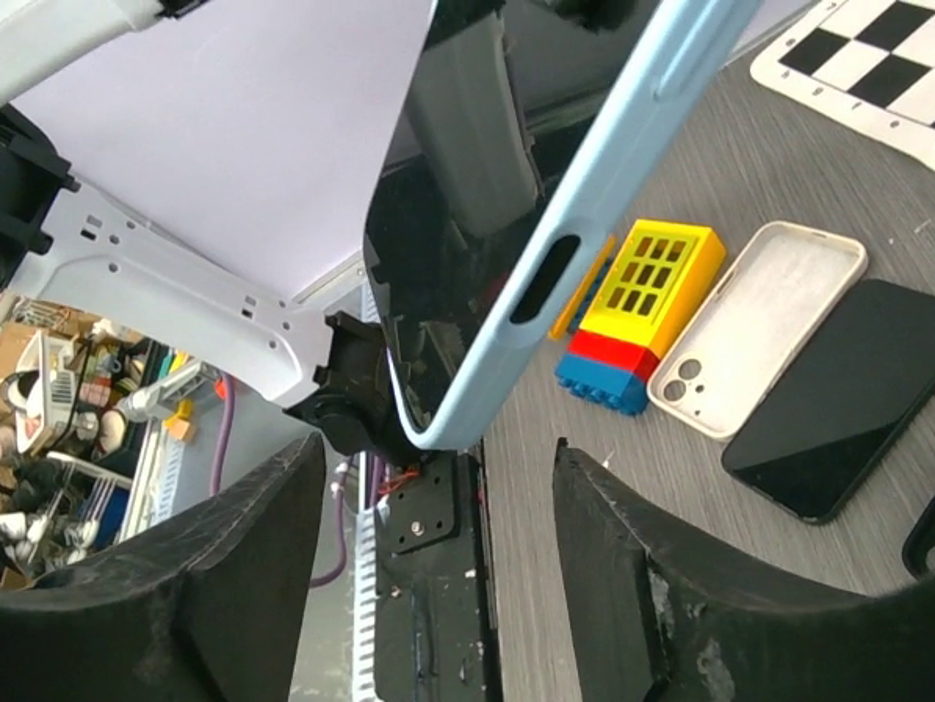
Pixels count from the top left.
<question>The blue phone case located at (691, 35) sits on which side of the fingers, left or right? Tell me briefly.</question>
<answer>Pretty sure it's right.</answer>
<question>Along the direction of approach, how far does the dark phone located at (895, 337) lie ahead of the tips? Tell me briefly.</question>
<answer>Looks like 17.9 cm.</answer>
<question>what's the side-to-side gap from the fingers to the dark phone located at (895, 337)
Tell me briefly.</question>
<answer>Just about 25.6 cm to the right.</answer>
